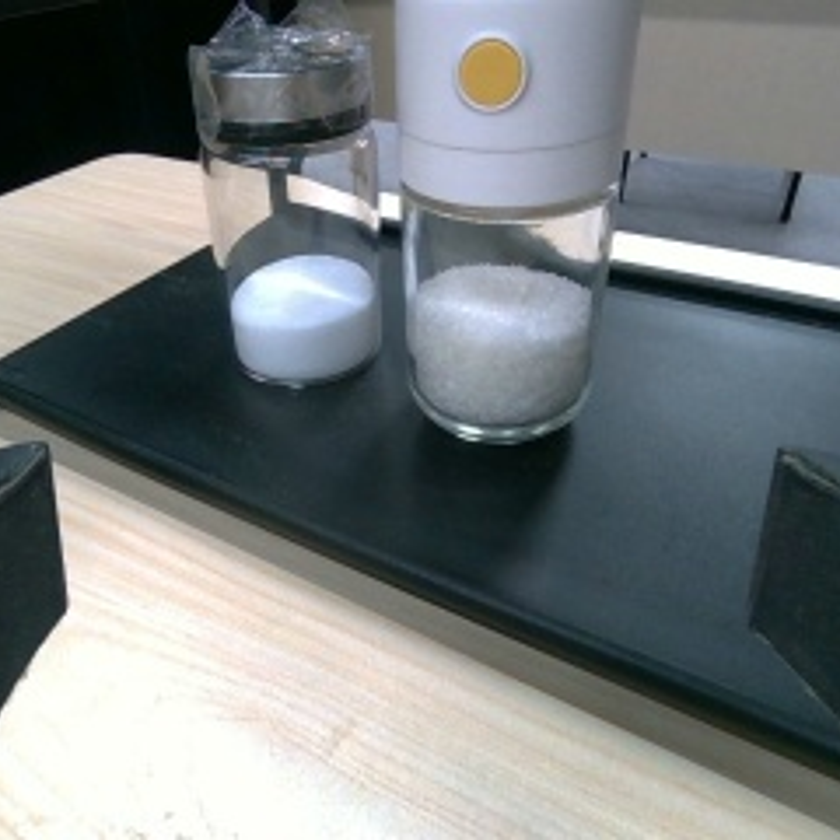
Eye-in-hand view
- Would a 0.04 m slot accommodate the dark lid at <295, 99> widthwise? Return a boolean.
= true
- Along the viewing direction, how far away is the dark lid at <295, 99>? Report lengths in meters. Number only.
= 0.219
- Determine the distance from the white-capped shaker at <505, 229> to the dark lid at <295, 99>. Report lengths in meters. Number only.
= 0.075
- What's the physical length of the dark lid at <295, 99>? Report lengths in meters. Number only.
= 0.053
